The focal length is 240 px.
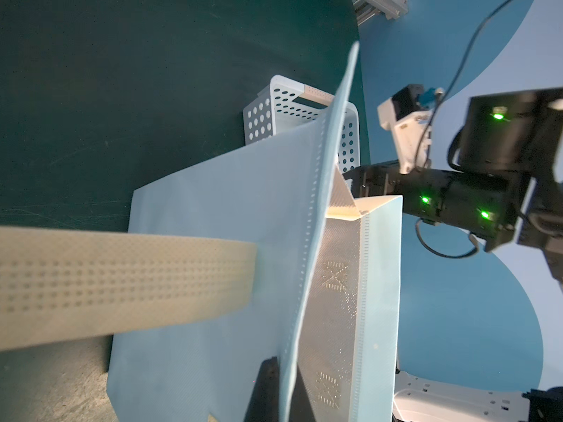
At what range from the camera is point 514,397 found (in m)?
0.316

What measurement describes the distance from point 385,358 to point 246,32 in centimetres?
44.3

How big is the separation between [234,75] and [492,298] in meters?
0.694

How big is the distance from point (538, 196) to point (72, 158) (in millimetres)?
428

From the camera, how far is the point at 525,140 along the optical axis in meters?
0.189

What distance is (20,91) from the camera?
22.3cm

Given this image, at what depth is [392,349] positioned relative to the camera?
8.55 inches

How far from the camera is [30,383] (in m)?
0.224

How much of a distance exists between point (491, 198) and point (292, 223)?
8.90 inches

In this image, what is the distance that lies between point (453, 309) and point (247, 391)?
0.699 m

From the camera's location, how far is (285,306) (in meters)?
0.081

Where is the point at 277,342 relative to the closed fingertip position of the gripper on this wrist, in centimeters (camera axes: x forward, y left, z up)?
(-1.1, 0.3, 1.1)

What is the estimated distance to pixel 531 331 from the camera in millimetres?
491

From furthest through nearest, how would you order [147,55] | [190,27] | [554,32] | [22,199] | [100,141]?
[554,32] > [190,27] > [147,55] > [100,141] > [22,199]

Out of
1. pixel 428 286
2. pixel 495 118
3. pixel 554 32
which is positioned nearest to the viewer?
pixel 495 118

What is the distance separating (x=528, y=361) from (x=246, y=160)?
30.14 inches

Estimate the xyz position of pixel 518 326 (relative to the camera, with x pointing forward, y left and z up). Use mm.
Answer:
(505, -527, -241)

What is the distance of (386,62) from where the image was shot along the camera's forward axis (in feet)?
1.967

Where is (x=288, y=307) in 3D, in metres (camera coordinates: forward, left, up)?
(0.079, -0.003, -0.031)

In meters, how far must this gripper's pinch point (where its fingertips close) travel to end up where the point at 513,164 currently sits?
0.237

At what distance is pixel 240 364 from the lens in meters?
0.094

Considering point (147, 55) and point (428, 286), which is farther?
point (428, 286)

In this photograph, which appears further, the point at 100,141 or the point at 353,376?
the point at 100,141

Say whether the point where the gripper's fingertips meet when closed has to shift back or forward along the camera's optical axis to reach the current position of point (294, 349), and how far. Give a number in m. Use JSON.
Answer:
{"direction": "back", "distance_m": 0.018}

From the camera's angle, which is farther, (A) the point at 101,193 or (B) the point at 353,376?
(A) the point at 101,193

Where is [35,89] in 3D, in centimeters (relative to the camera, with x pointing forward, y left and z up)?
(22.9, 22.9, 10.6)

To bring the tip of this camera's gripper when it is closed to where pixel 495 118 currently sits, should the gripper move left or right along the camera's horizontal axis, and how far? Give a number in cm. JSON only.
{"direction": "right", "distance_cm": 17.4}
